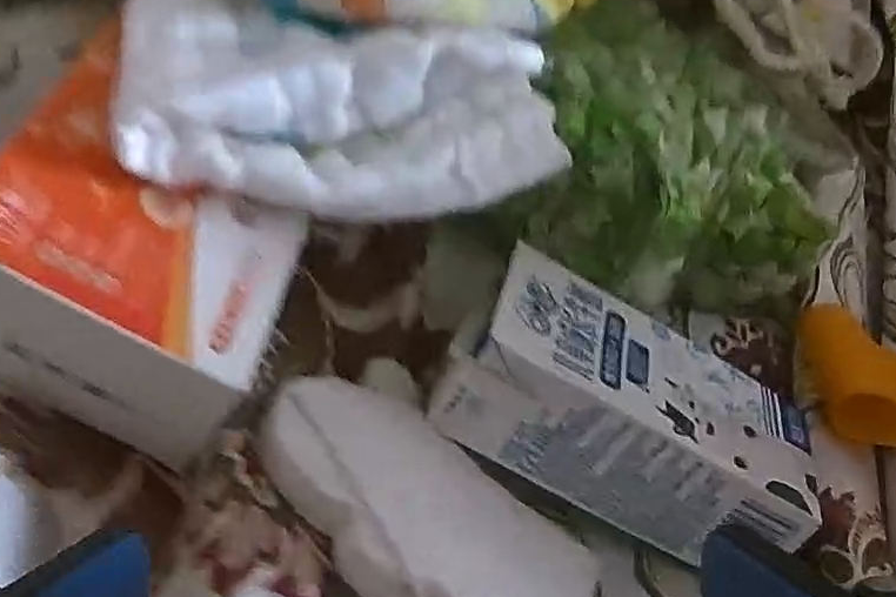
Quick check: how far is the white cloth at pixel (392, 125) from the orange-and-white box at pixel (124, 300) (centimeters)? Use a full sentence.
Going straight from the white cloth at pixel (392, 125) to the orange-and-white box at pixel (124, 300) covers 7.9 cm.
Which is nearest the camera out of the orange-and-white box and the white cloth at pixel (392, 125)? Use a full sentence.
Between the orange-and-white box and the white cloth at pixel (392, 125), the one that comes first in depth is the orange-and-white box.
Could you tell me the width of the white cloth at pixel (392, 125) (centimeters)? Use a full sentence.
Side to side, the width of the white cloth at pixel (392, 125) is about 4.7 cm.
